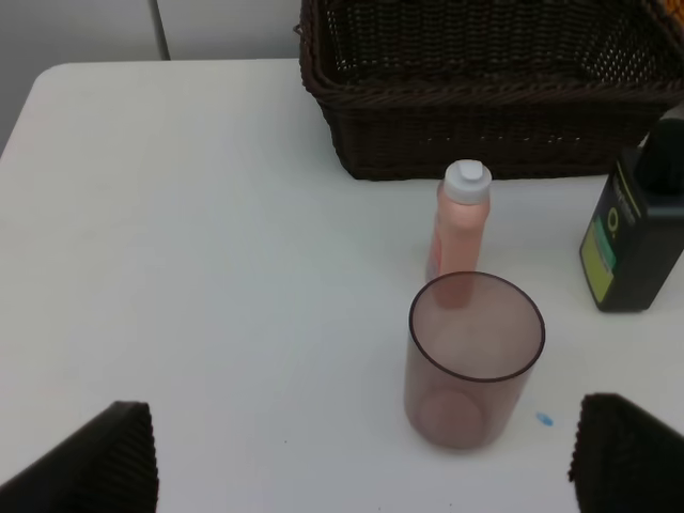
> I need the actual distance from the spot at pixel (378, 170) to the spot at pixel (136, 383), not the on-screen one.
25.0cm
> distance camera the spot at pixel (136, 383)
Roughly 42.7cm from the viewpoint.
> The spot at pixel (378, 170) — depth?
Roughly 53.5cm.
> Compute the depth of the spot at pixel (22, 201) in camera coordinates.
It's about 53.5cm away.
